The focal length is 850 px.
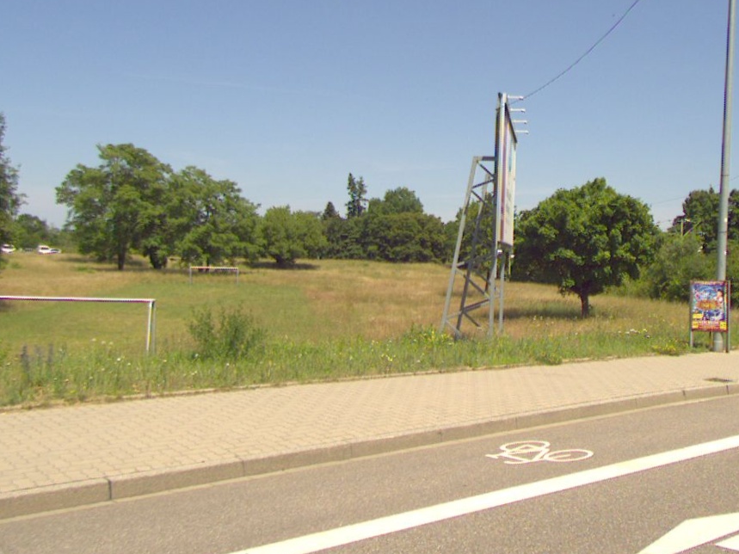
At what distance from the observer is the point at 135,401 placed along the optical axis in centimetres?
834

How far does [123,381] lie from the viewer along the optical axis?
8808 mm

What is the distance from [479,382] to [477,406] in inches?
64.4

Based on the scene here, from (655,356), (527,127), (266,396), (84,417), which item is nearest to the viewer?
(84,417)

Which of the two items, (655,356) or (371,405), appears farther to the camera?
(655,356)

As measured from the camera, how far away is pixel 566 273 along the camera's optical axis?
43125mm

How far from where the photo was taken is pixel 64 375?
8.76 m

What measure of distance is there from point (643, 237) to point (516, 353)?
104ft

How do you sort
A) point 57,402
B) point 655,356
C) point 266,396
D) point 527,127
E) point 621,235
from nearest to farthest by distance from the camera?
point 57,402, point 266,396, point 655,356, point 527,127, point 621,235

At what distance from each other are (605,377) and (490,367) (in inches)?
60.9

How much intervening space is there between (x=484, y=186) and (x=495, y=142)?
5.04 m

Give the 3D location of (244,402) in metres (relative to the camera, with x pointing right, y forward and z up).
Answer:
(-1.21, 8.42, -1.18)

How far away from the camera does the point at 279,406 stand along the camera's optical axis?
8.16 metres

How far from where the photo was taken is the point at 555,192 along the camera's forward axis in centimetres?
4741

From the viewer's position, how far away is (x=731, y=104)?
48.9 feet

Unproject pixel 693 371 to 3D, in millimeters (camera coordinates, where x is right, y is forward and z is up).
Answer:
(4531, 11725, -1260)

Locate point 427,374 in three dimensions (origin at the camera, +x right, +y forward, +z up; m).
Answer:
(0.73, 10.58, -1.17)

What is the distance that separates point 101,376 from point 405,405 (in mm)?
3109

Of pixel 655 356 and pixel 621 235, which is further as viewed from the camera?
pixel 621 235

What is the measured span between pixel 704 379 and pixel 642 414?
2.41 m

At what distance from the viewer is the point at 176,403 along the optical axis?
823 centimetres

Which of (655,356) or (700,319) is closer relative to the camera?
(655,356)

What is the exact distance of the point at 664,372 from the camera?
11252 millimetres
